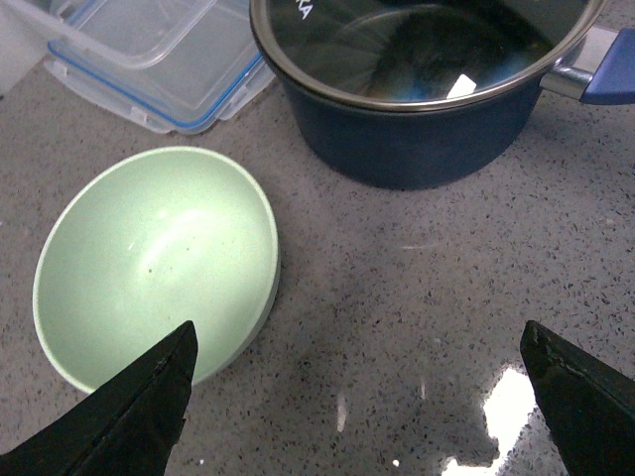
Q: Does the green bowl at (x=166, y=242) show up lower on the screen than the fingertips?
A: No.
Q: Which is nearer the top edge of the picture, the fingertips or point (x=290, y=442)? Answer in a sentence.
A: The fingertips are closer to the top edge than point (x=290, y=442).
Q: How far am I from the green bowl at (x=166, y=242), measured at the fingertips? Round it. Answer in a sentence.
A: The green bowl is located 8 in from the end effector's fingertips.
